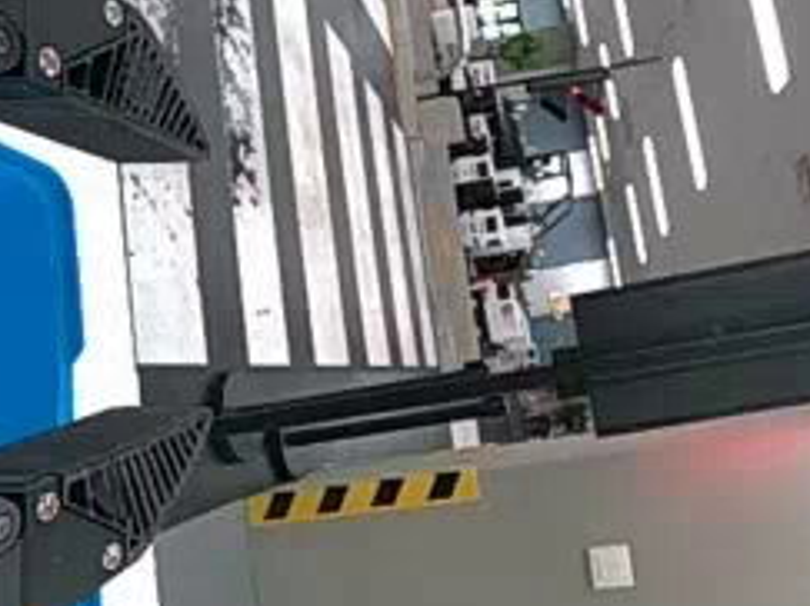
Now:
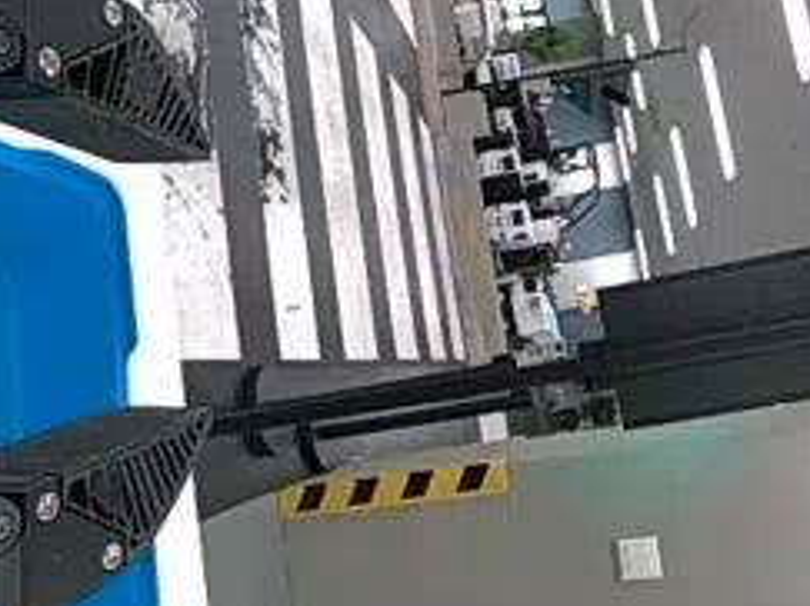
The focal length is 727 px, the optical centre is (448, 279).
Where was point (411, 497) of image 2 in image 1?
[381, 505]
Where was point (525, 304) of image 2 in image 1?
[497, 311]
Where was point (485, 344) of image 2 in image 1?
[457, 351]
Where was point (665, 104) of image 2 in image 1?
[638, 114]
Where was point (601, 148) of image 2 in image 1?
[574, 156]
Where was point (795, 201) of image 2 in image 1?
[765, 210]
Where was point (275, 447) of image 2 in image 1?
[242, 454]
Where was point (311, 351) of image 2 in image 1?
[280, 356]
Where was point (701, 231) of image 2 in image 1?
[673, 239]
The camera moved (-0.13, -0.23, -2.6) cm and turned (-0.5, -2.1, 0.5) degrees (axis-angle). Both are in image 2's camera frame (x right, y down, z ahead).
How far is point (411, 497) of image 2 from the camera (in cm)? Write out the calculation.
Same point in image 1: (381, 505)
Lens distortion: small
With the camera's turn undone = (381, 505) rotated by (0.5, 2.1, -0.5) degrees = (410, 498)
Disparity in x = 410 - 411 = -1 px, too small to triangulate
Depth ≈ 240.5 cm
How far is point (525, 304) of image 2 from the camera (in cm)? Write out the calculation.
Same point in image 1: (497, 311)
Lens distortion: small
With the camera's turn undone = (497, 311) rotated by (0.5, 2.1, -0.5) degrees = (524, 304)
Disparity in x = 524 - 525 = -1 px, too small to triangulate
Depth ≈ 890.5 cm
